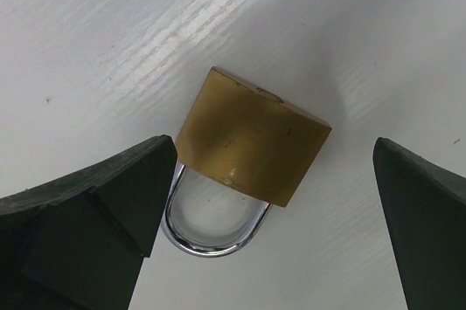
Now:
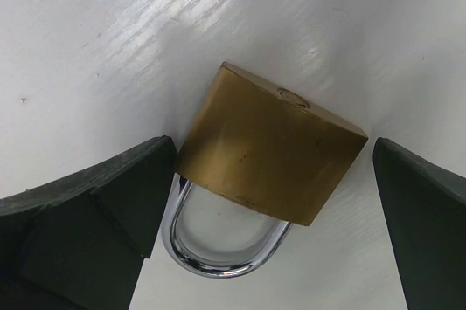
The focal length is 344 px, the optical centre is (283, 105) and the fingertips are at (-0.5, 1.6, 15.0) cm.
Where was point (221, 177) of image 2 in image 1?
[210, 161]
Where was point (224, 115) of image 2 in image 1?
[212, 107]
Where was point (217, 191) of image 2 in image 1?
[206, 174]
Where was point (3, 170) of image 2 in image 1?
[27, 161]
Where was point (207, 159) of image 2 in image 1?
[199, 146]
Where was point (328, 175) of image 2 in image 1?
[300, 161]
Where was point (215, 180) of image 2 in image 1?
[205, 163]
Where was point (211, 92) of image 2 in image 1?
[202, 91]
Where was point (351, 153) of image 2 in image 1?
[318, 141]
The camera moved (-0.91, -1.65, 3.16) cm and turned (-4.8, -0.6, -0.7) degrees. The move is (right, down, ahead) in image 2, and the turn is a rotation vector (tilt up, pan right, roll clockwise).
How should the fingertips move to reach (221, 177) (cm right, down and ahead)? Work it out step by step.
Match in image 1: (210, 161)
Lens distortion: small
Corrected for the turn = (210, 161) rotated by (4.8, 0.6, 0.7) degrees = (214, 131)
Parallax in y = 131 − 177 = -46 px
Pixels from centre = 131 − 105 = 26 px
Depth = (focal length × move down − pixels from centre × move ahead) / parallax = (344 × (-1.65) − 26 × 3.16) / (-46) = (-567.6 − 82.16) / (-46) = -649.76 / (-46) = 14.1 cm
Right of the camera = (x − centre x) × depth / focal length = (221 − 283) × 14.1 / 344 = -2.5 cm
Down from the camera = (y − centre y) × depth / focal length = (177 − 105) × 14.1 / 344 = 3.0 cm
Offset = (right, down, depth) − fingertips = (-2.5, 3.0, 14.1) − (-0.5, 1.6, 15.0) = (-2.0, 1.4, -0.9) cm
Between the fingers? maybe
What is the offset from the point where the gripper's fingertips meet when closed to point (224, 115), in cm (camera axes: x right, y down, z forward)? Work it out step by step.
Match in image 1: (212, 107)
Lens distortion: small
Corrected for the turn = (212, 107) rotated by (4.8, 0.6, 0.7) degrees = (216, 77)
Parallax in y = 77 − 115 = -38 px
Pixels from centre = 77 − 105 = -28 px
Depth = (focal length × move down − pixels from centre × move ahead) / parallax = (344 × (-1.65) − (-28) × 3.16) / (-38) = (-567.6 − (-88.48)) / (-38) = -479.12 / (-38) = 12.6 cm
Right of the camera = (x − centre x) × depth / focal length = (224 − 283) × 12.6 / 344 = -2.2 cm
Down from the camera = (y − centre y) × depth / focal length = (115 − 105) × 12.6 / 344 = 0.4 cm
Offset = (right, down, depth) − fingertips = (-2.2, 0.4, 12.6) − (-0.5, 1.6, 15.0) = (-1.7, -1.2, -2.4) cm
Between the fingers? no
